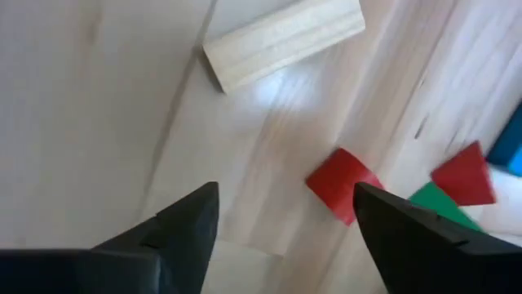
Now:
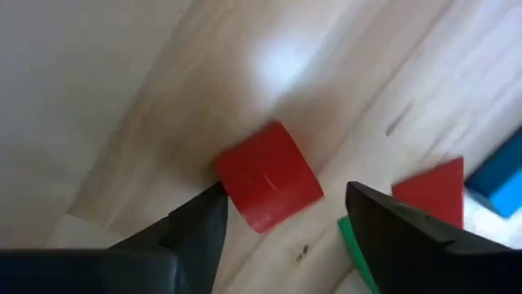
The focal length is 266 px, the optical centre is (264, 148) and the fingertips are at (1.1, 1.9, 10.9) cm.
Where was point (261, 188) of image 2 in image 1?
[340, 193]
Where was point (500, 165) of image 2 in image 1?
[510, 139]
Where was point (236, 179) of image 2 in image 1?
[322, 189]
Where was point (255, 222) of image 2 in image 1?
[344, 217]
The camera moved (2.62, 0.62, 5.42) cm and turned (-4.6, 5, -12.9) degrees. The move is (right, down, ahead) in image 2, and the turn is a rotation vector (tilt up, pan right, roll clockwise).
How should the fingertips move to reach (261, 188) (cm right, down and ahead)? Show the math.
Match in image 1: (340, 193)
Lens distortion: small
With the camera's turn undone = (340, 193) rotated by (4.6, -5, 12.9) degrees = (306, 184)
Parallax in x = 306 − 261 = 45 px
Pixels from centre = 306 − 264 = 42 px
Depth = (focal length × move right − pixels from centre × move ahead) / parallax = (266 × 2.62 − 42 × 5.42) / 45 = (696.92 − 227.64) / 45 = 469.28 / 45 = 10.4 cm
Right of the camera = (x − centre x) × depth / focal length = (261 − 264) × 10.4 / 266 = -0.1 cm
Down from the camera = (y − centre y) × depth / focal length = (188 − 148) × 10.4 / 266 = 1.6 cm
From the fingertips = (right, down, depth) − fingertips = (-0.1, 1.6, 10.4) − (1.1, 1.9, 10.9) = (-1.2, -0.3, -0.5) cm
Between the fingers? yes
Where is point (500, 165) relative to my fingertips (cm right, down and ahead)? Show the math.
Match in image 1: (510, 139)
Lens distortion: small
With the camera's turn undone = (510, 139) rotated by (4.6, -5, 12.9) degrees = (468, 168)
Parallax in x = 468 − 500 = -32 px
Pixels from centre = 468 − 264 = 204 px
Depth = (focal length × move right − pixels from centre × move ahead) / parallax = (266 × 2.62 − 204 × 5.42) / (-32) = (696.92 − 1105.68) / (-32) = -408.76 / (-32) = 12.8 cm
Right of the camera ≈ 11.5 cm
Down from the camera ≈ 0.8 cm
From the fingertips = (right, down, depth) − fingertips = (11.5, 0.8, 12.8) − (1.1, 1.9, 10.9) = (10.4, -1.1, 1.9) cm
Between the fingers? no
